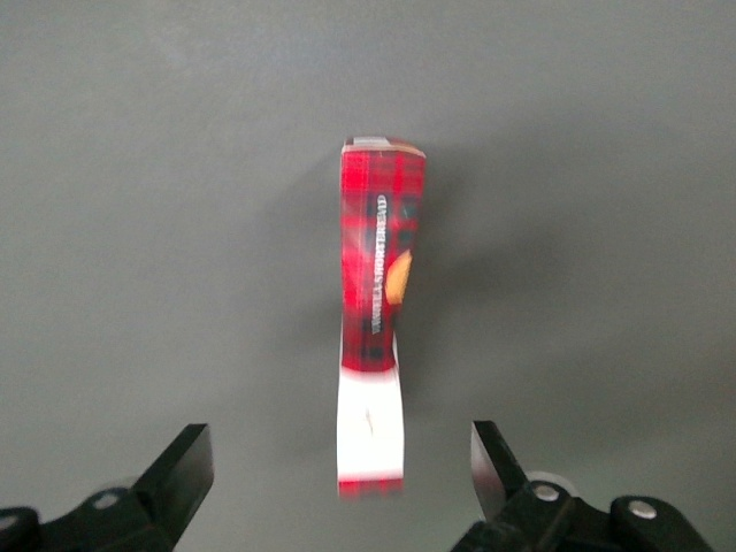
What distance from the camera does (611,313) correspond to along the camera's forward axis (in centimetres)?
35.9

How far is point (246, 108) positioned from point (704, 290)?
37.7 centimetres

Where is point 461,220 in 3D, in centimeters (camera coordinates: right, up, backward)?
(6.6, 4.5, -32.5)

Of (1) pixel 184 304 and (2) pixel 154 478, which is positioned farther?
(1) pixel 184 304

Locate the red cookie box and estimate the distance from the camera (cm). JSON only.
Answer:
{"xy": [376, 311], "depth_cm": 24.5}

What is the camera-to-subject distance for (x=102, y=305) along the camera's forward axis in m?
0.329

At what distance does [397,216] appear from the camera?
231 mm

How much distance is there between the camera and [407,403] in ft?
1.228

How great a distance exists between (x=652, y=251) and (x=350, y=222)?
254 millimetres

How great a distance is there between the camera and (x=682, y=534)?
88 mm

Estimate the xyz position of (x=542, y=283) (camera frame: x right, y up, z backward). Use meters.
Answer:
(0.133, -0.001, -0.347)

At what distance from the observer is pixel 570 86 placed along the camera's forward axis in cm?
30.0

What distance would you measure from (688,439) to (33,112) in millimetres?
582

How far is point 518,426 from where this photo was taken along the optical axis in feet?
1.281

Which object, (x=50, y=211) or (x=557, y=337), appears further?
(x=557, y=337)

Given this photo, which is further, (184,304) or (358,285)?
(184,304)

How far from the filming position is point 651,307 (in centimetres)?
36.0

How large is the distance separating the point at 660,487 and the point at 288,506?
35.5cm
